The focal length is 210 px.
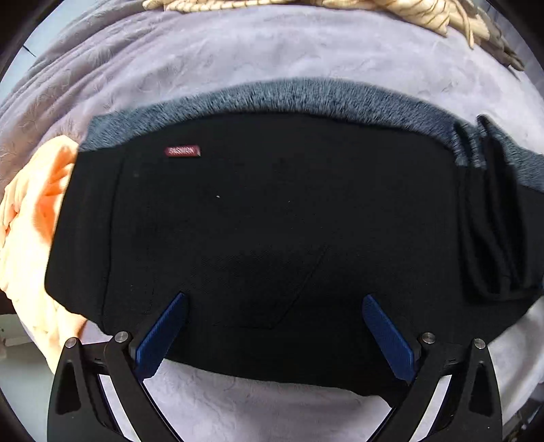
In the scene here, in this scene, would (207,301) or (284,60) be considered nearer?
(207,301)

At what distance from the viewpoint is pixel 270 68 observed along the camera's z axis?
148mm

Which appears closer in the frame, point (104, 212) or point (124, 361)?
point (124, 361)

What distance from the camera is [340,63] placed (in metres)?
0.142

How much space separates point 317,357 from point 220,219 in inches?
3.59

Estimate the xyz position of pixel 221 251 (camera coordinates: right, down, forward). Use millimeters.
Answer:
(-27, 10, 107)

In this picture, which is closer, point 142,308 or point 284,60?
point 142,308

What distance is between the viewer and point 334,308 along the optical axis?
3.89 inches

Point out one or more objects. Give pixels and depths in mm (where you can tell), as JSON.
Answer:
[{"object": "black pants", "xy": [272, 211], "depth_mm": 109}, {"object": "lilac bed cover", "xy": [238, 58], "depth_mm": 152}, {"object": "small red label", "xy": [183, 151]}, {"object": "grey fleecy lining strip", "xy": [306, 97]}, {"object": "orange garment", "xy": [31, 238]}]

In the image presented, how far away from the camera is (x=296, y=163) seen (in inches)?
4.31

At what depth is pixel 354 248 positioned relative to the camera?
0.341 feet

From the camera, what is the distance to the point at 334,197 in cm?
10.6

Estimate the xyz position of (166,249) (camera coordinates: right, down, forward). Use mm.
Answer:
(-61, 10, 109)

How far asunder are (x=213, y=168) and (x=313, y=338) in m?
0.109

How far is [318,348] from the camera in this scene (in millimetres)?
96

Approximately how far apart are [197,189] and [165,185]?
24 mm

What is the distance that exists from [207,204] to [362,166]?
90mm

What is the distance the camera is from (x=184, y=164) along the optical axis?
0.116 metres
